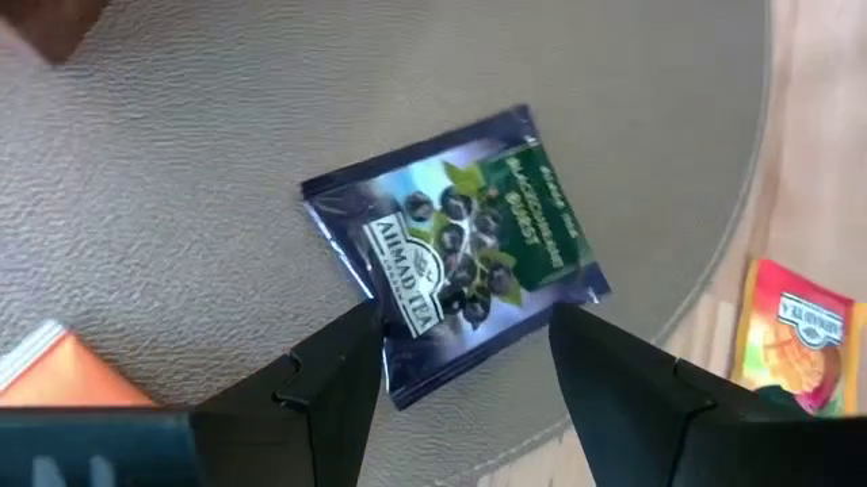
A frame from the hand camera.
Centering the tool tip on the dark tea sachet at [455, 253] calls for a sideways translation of 0.5 cm to the left.
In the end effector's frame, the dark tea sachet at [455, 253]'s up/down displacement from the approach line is 1.2 cm up.
